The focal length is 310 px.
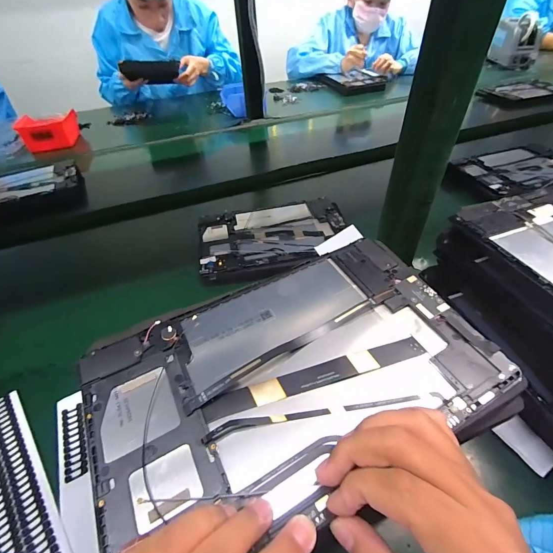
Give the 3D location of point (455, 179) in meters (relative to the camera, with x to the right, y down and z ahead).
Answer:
(0.363, -0.198, 0.630)

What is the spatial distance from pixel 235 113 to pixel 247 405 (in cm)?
95.6

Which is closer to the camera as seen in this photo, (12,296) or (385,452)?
(385,452)

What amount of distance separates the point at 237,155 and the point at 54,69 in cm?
154.1

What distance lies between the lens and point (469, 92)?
29.6 cm

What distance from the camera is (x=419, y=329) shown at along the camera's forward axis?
216mm

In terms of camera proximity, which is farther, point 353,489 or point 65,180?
point 65,180

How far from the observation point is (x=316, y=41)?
125.3 cm

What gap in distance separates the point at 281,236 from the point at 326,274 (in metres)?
0.268

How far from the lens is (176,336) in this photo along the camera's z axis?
216 mm

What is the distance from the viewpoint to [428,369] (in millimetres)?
196

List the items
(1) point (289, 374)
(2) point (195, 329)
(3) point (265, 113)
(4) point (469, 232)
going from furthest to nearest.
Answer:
1. (3) point (265, 113)
2. (4) point (469, 232)
3. (2) point (195, 329)
4. (1) point (289, 374)

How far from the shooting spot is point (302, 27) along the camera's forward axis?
1.263m

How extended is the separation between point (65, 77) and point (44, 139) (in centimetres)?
142.4

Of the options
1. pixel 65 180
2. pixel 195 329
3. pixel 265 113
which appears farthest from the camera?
pixel 265 113

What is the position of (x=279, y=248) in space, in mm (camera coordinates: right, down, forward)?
(6, -43, 492)

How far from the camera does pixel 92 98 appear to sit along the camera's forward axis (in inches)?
77.03

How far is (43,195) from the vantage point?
0.655m

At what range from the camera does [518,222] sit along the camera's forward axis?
0.312 metres

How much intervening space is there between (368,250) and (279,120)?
827 mm

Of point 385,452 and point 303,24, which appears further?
point 303,24

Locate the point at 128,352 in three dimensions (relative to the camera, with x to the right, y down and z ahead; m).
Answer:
(-0.098, 0.051, 0.209)

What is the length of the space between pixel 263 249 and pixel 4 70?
80.26 inches
